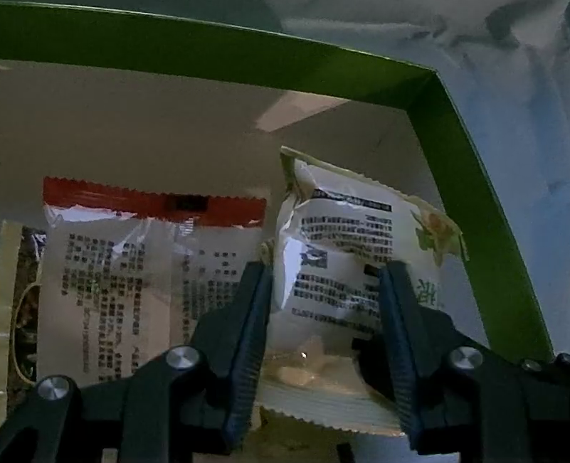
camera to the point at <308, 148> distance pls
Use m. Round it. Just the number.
0.24
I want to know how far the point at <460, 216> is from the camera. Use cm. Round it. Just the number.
20
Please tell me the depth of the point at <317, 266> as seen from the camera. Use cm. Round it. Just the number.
12
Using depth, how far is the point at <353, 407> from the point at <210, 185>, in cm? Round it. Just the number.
14
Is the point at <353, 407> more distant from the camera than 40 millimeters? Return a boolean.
true
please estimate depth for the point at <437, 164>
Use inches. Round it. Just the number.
8
